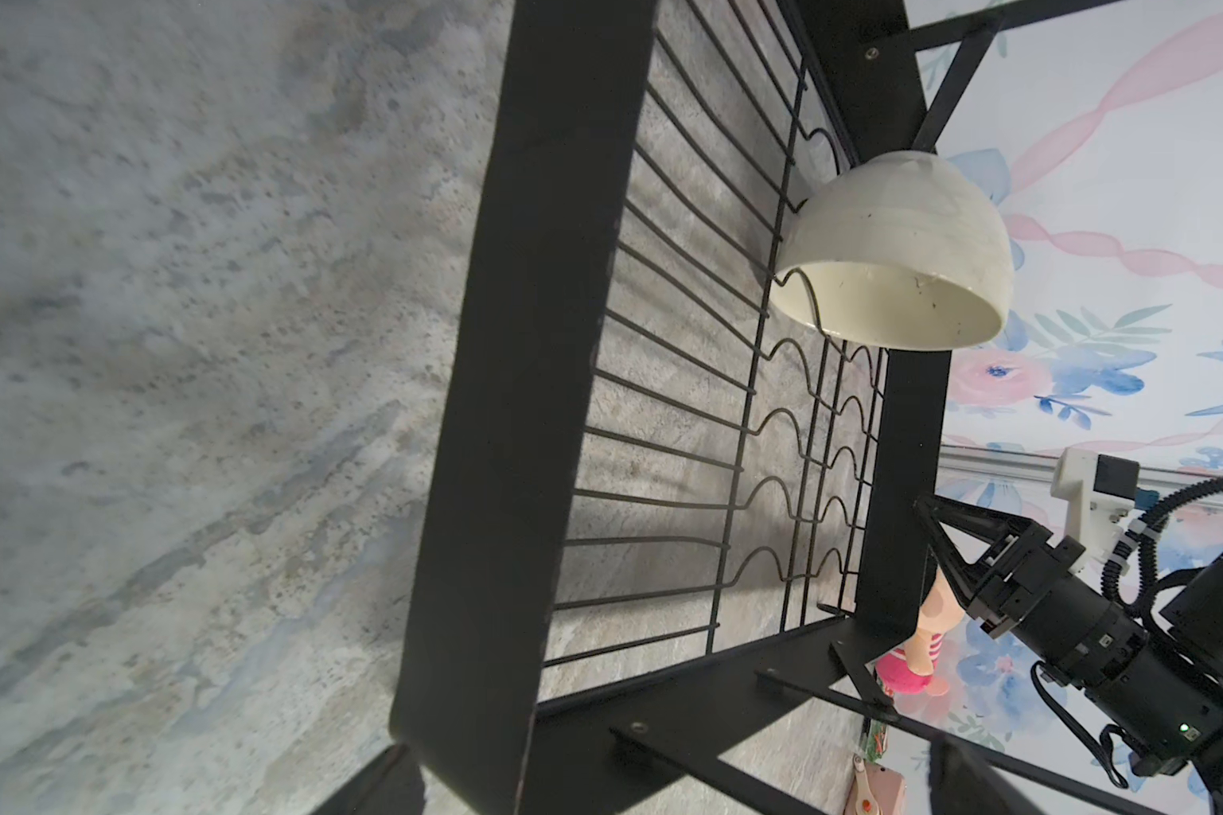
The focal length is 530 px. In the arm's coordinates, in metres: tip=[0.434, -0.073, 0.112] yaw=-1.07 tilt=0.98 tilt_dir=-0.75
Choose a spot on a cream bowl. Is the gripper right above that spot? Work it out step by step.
Cream bowl: at (893, 250)
Where the gripper would land: (528, 682)
Offset right in the image ≈ 0.173 m
Offset up in the image ≈ 0.104 m
Image right, in the arm's axes = (cos(yaw), sin(yaw)) = (cos(-1.07), sin(-1.07)) = (0.480, -0.877)
Image up, in the arm's axes = (-sin(yaw), cos(yaw)) = (0.877, 0.480)
Move = offset right × image right + offset up × image up = 0.173 × (0.480, -0.877) + 0.104 × (0.877, 0.480) = (0.174, -0.102) m
New position = tip + move = (0.434, -0.073) + (0.174, -0.102) = (0.608, -0.175) m
Distance to move = √(0.174² + (-0.102)²) = 0.202 m
Lined up (within 0.02 m)? 0.202 ≥ 0.02, so no
